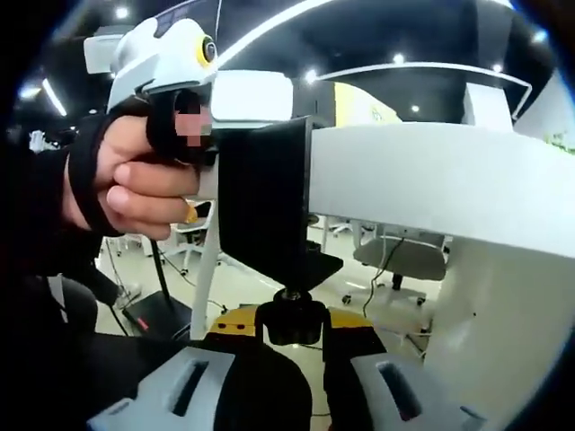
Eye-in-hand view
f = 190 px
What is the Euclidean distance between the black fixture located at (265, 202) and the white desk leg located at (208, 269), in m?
Somewhere around 0.679m.
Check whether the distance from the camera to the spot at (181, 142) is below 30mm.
No.
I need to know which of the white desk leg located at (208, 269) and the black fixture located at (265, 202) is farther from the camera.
That would be the white desk leg.
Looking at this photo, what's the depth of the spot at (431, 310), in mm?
Maybe 901mm.
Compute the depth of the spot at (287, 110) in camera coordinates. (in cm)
Depth: 6.5cm.
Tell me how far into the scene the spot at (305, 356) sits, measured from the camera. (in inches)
The depth is 27.8in.
